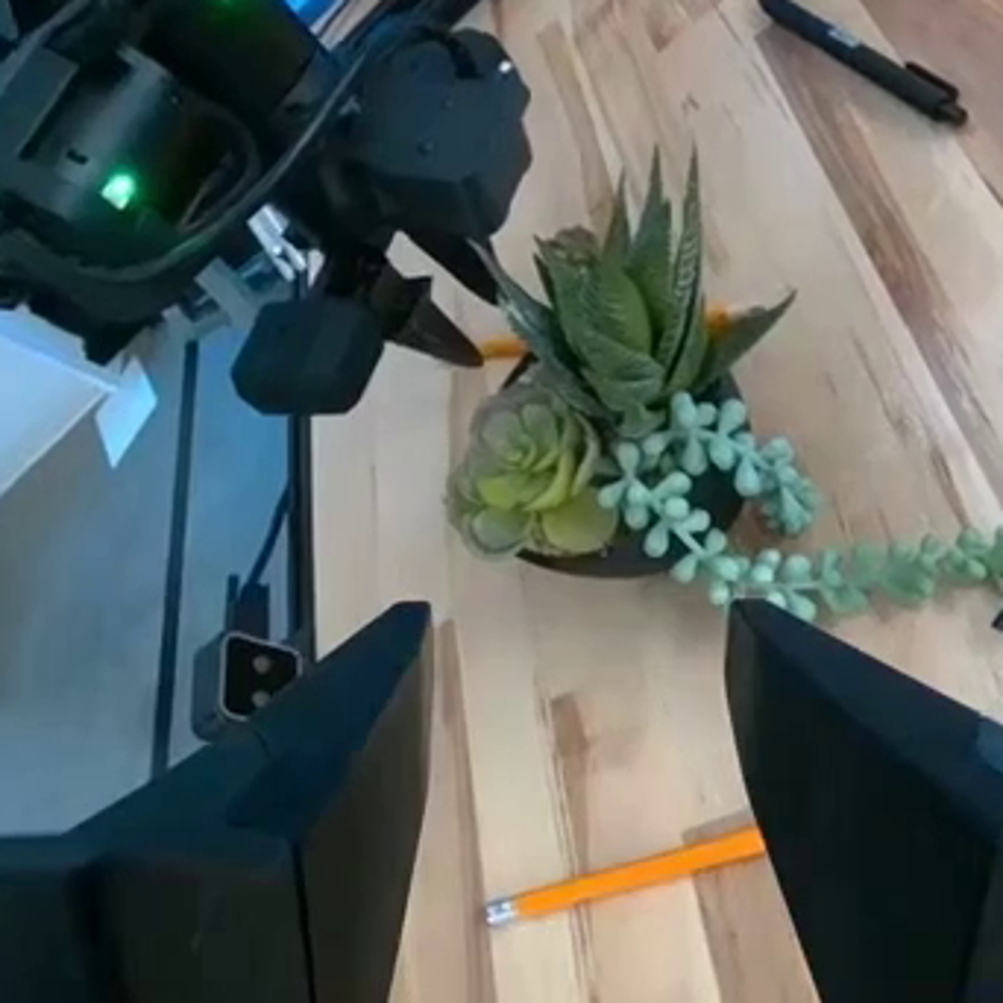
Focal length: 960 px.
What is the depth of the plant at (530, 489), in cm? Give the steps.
Actual span ≈ 5.6 cm
Edge pixels: (527, 385), (533, 549)
Apparent span = √((533 − 527)² + (549 − 385)²) = 164 px
Depth = focal length × actual span ÷ apparent span = 960 × 5.6 ÷ 164 = 32.8 cm
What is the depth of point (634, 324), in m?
0.29
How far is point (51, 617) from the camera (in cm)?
283.2
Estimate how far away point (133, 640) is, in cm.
244.8
